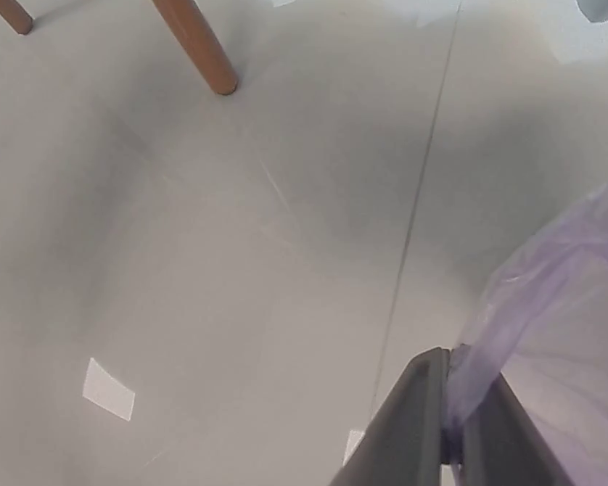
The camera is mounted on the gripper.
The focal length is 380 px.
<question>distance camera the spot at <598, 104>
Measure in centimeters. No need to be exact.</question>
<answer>28 cm.</answer>
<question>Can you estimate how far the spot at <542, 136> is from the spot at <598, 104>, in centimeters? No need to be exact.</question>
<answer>8 cm.</answer>
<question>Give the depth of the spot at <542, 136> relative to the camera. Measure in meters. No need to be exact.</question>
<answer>0.28 m.</answer>
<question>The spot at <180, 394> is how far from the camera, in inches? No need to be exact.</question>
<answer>12 in.</answer>
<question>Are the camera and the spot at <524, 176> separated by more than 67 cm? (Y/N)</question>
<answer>N.</answer>
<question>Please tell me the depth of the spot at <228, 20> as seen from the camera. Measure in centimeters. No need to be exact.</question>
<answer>36 cm.</answer>
